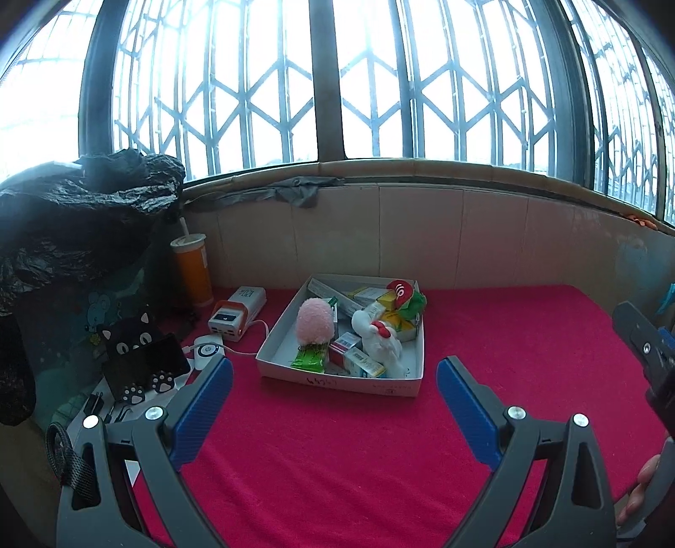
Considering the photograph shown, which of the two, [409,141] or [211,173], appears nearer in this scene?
[409,141]

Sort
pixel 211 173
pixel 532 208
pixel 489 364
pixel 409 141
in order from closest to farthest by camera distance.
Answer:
1. pixel 489 364
2. pixel 532 208
3. pixel 409 141
4. pixel 211 173

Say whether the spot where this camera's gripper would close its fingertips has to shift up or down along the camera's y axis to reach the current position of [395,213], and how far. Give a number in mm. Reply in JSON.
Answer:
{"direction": "up", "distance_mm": 193}

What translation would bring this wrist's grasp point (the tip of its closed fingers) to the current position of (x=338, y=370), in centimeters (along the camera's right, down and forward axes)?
(0.6, 10.3, 27.0)

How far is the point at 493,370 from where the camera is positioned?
1.171 feet

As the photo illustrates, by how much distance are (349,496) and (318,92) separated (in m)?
0.81

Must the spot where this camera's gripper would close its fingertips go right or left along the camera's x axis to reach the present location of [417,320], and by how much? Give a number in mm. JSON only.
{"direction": "right", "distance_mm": 145}

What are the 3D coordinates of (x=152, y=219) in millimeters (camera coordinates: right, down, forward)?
(-338, -120, 384)

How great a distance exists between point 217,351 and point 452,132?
0.86 metres

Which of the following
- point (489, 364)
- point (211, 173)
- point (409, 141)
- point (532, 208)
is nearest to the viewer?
point (489, 364)

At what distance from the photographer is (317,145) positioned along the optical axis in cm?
61.4

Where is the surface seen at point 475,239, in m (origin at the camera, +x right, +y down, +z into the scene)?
(0.338, -0.109, 0.554)

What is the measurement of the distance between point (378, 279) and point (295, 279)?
0.20 m

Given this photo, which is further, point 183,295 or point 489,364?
point 183,295

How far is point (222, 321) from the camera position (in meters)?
0.46

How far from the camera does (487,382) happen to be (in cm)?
33.8

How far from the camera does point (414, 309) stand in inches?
17.08

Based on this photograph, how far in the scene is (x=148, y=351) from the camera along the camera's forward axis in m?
0.35

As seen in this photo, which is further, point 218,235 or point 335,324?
point 218,235

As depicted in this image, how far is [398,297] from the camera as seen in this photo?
0.46 m

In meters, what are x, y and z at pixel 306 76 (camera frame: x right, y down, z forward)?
(-0.087, -0.629, 0.598)

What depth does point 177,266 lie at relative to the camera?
1.751 feet

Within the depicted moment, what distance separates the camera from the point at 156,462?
0.04 meters

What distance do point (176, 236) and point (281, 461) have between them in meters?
0.58

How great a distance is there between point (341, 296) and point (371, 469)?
0.33 meters

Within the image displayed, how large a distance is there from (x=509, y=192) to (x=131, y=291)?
3.022 ft

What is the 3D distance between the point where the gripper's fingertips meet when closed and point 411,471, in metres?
0.23
